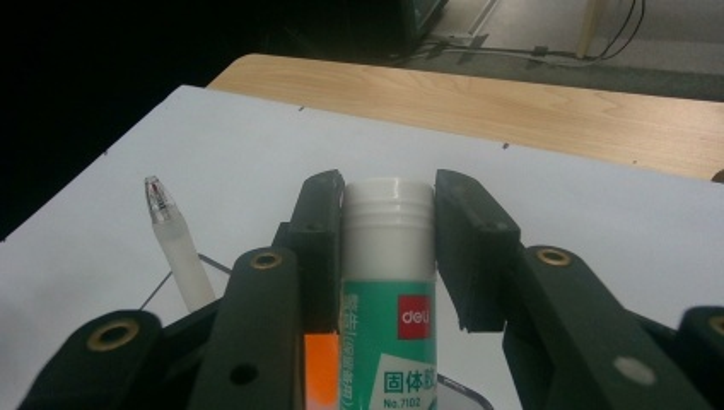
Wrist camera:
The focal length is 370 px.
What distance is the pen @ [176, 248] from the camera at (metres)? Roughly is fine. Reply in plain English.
The depth of the pen @ [176, 248] is 0.14 m.

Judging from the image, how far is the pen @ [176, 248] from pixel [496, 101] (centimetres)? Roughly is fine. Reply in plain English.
The distance of the pen @ [176, 248] from pixel [496, 101] is about 30 cm.

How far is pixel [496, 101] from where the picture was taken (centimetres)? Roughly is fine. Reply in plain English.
Pixel [496, 101] lies at roughly 34 cm from the camera.

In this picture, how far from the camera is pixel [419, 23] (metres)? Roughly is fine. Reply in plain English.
Seen from the camera, pixel [419, 23] lies at a depth of 1.58 m.

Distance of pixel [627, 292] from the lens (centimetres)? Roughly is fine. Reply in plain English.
The estimated depth of pixel [627, 292] from the camera is 20 cm.

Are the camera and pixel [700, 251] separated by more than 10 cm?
Yes.

